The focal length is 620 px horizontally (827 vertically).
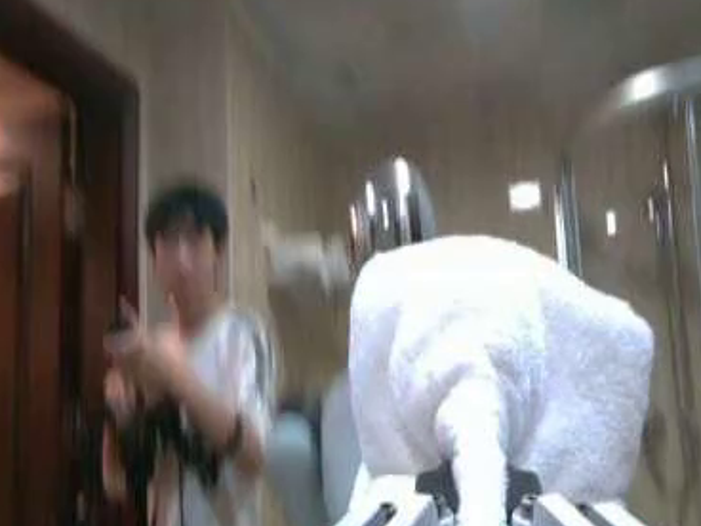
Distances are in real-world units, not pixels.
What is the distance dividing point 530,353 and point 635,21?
221.3 centimetres

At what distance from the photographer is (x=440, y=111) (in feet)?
8.094

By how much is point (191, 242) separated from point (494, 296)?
1382 mm

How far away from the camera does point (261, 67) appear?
83.23 inches

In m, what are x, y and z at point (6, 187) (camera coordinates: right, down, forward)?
(-0.987, -0.162, 1.959)

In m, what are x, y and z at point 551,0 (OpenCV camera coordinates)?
(0.670, -0.658, 1.998)

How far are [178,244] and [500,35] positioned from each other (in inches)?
49.43

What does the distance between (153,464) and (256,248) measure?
2.238 feet

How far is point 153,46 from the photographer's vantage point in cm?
200.3

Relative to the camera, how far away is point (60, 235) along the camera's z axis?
1.885 m

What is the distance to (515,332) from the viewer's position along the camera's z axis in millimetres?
203

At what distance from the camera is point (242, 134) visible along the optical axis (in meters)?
1.968

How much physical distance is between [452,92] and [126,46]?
1.158 metres

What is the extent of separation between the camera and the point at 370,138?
255.6 cm

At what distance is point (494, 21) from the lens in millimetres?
2080

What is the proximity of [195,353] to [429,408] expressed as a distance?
1405mm

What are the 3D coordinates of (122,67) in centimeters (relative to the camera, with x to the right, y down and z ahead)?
(-64.5, -42.2, 190.2)

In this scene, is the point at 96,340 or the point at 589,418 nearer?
the point at 589,418

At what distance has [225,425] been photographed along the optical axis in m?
1.327

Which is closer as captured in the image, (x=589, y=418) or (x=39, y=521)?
(x=589, y=418)

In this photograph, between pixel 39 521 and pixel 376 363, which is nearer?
pixel 376 363
